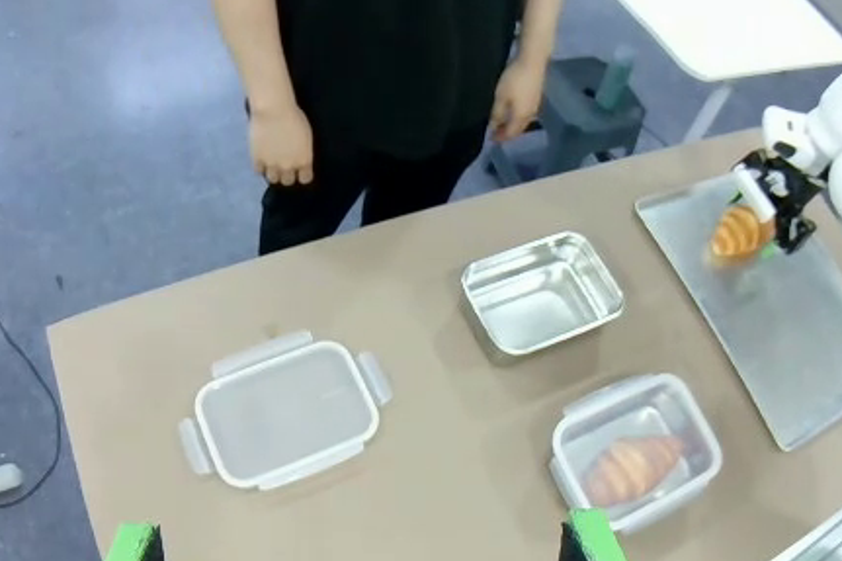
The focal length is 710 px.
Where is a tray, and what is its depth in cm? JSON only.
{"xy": [803, 346], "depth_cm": 87.9}
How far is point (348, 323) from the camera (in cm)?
83.8
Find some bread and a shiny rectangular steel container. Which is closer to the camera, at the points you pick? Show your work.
Bread: at (633, 466), depth ≈ 74.4 cm
Shiny rectangular steel container: at (540, 294), depth ≈ 88.3 cm
Depths: 74.4 < 88.3
Closer to the camera: bread
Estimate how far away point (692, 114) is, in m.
2.340
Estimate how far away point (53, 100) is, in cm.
213.7
